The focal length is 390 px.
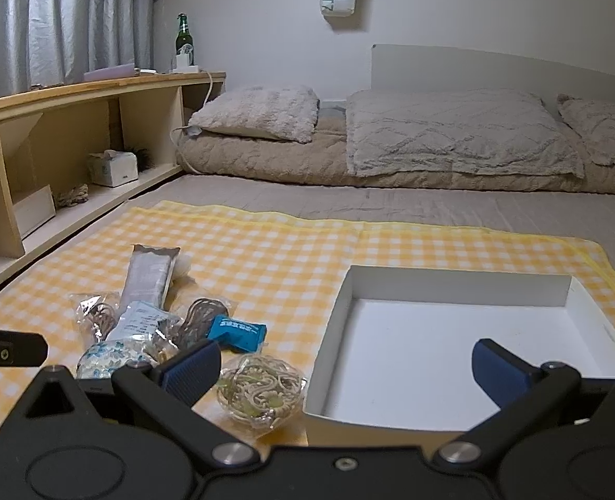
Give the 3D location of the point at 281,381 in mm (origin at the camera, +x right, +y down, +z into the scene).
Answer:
(-25, 119, 339)

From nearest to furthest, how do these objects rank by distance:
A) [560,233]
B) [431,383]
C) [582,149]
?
1. [431,383]
2. [560,233]
3. [582,149]

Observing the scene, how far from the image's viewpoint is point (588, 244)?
0.60m

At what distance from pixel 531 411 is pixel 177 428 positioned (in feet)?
0.22

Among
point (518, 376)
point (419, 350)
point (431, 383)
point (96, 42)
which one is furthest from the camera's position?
point (96, 42)

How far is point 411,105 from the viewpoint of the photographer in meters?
1.11

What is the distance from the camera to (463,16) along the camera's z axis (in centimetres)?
111.3

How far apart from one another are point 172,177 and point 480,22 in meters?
1.18

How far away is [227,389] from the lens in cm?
32.7

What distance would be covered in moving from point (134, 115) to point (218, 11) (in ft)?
1.77

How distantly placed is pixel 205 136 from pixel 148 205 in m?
0.35

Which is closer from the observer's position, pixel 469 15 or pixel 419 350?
pixel 419 350

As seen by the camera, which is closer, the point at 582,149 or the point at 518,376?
the point at 518,376

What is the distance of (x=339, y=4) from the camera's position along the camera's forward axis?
1106 millimetres

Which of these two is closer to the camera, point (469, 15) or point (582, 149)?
point (582, 149)

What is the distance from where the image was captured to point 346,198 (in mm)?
925

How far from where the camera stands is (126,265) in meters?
0.61

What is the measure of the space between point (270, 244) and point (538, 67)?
1.19 m

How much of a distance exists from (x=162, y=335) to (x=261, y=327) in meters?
0.12

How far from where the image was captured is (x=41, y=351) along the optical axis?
178 mm

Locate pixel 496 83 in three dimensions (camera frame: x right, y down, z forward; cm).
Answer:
(66.5, -60.5, 118.4)

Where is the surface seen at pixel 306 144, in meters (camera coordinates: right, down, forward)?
(-0.006, -0.305, 1.095)

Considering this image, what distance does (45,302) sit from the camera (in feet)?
1.59
